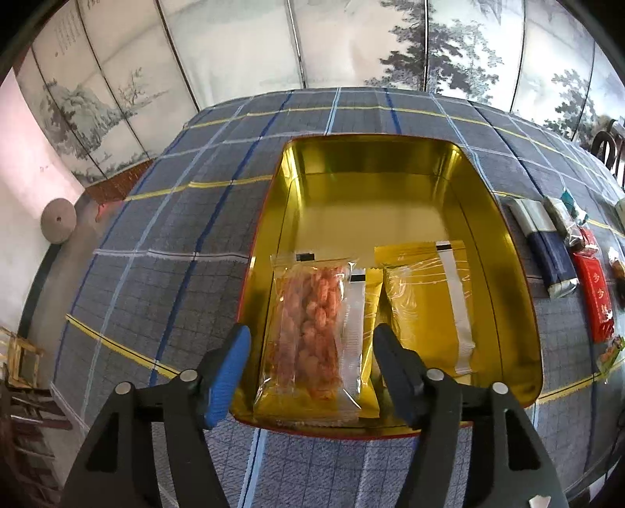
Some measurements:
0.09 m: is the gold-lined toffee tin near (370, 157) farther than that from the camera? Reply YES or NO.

YES.

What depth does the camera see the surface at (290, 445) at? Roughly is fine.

0.12 m.

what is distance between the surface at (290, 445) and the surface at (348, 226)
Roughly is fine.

0.18 m.

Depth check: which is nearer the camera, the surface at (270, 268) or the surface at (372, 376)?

The surface at (372, 376).

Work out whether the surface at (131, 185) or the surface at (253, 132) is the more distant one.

The surface at (131, 185).

